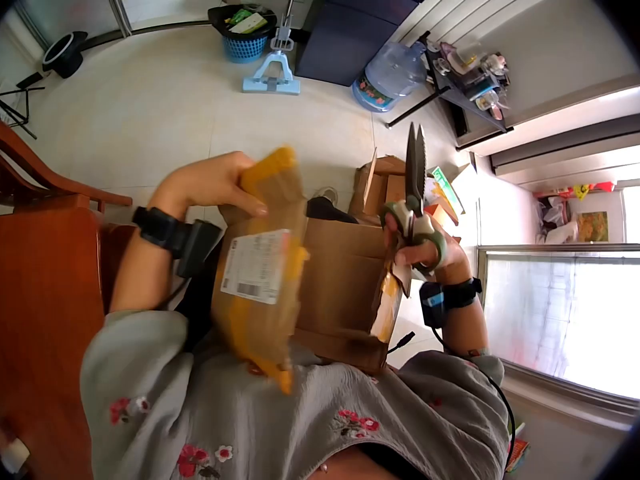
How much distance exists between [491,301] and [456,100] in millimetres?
1208

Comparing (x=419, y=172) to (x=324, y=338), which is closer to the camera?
(x=419, y=172)

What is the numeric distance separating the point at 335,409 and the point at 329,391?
2.8 centimetres

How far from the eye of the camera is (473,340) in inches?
10.92

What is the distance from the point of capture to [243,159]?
25.8 centimetres

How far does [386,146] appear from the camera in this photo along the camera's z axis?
3.925 feet

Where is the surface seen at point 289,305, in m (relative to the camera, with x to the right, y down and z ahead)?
(-0.027, 0.058, 0.213)

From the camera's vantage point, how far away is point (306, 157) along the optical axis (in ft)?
3.68

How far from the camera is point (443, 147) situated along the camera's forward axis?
4.450ft

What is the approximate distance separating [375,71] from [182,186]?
3.703ft

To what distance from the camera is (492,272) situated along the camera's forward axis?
1.30 m

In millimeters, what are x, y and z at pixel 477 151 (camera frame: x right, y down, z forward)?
(1178, -654, 1465)

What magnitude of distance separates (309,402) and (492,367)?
26.8cm

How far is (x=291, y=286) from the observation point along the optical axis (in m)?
0.22

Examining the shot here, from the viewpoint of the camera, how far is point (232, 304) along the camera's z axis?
27.8 centimetres

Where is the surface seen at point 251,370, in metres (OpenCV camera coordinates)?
(-0.069, 0.134, 0.219)

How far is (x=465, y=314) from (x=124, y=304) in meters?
0.42

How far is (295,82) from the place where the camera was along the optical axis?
101.0 centimetres

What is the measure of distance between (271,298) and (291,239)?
59 millimetres
